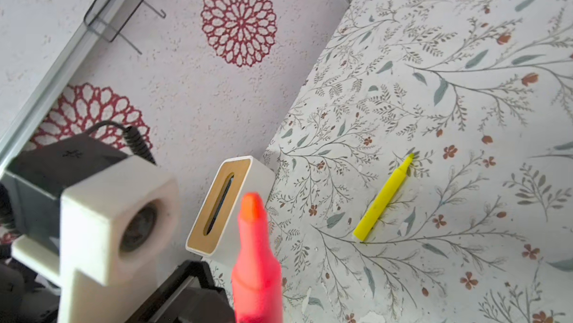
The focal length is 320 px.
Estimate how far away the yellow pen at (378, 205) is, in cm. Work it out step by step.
True size ≈ 12.0 cm
Edge pixels: (357, 239), (413, 153)
Size in pixels = √((413 - 357)² + (239 - 153)²) = 103 px
Depth = focal length · true size / size in pixels = 320 · 12.0 / 103 = 37.3 cm
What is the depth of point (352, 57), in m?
0.61
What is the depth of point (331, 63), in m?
0.66
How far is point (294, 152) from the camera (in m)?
0.60
